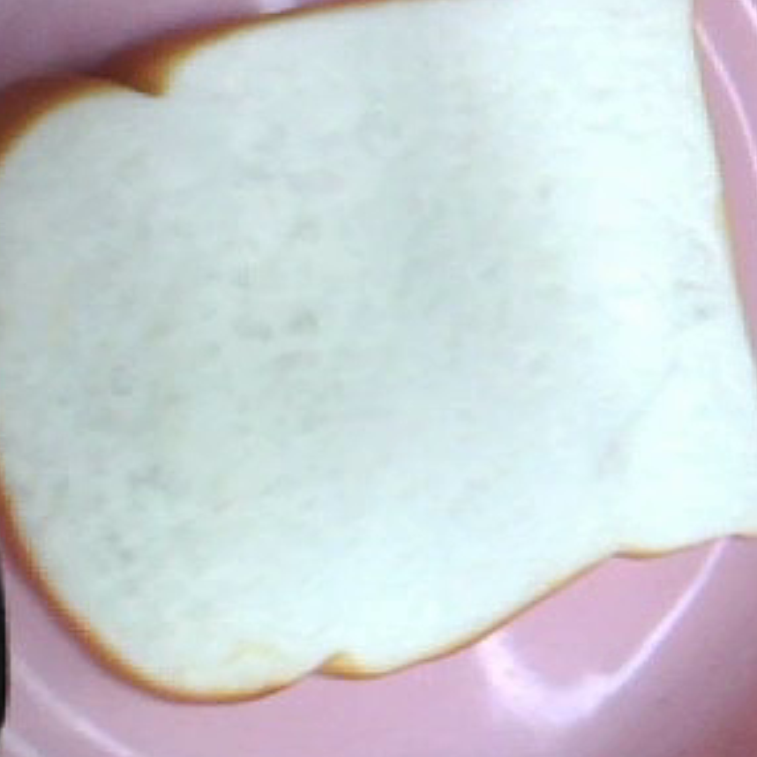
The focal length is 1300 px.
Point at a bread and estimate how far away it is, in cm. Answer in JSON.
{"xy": [350, 329], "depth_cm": 19.1}
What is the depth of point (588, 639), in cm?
24.1
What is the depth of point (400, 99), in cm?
19.7
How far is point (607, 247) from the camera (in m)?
0.21
